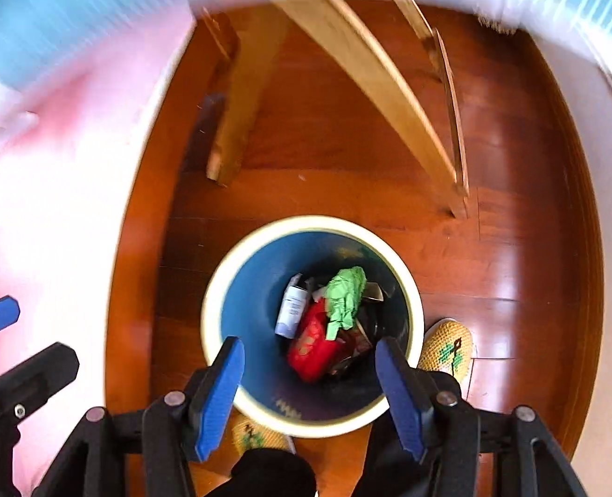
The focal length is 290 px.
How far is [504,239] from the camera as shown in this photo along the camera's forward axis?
1.614 feet

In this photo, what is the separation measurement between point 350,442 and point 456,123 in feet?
2.045

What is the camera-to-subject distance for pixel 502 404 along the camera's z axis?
16.47 inches

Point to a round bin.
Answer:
(215, 347)

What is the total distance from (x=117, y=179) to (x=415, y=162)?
55.2 cm

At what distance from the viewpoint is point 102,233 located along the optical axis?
301 millimetres

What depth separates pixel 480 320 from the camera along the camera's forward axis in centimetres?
46.9

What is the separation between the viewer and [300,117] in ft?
2.063

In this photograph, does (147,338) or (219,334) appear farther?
(147,338)

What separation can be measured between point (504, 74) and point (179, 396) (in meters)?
0.985

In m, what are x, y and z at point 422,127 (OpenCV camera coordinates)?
(0.126, -0.134, 0.273)

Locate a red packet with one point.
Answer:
(311, 347)

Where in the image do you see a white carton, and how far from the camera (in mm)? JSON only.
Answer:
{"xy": [292, 308], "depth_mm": 440}

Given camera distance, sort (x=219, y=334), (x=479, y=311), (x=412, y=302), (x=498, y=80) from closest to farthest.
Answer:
1. (x=412, y=302)
2. (x=219, y=334)
3. (x=479, y=311)
4. (x=498, y=80)

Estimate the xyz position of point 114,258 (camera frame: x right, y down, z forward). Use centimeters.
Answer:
(-26.8, 1.0, 33.4)

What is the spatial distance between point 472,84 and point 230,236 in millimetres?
742

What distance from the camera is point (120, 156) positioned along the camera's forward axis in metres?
0.315

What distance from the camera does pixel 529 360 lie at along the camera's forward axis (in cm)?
42.7

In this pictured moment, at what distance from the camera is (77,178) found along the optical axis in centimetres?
24.2

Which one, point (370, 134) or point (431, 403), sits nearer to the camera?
point (431, 403)
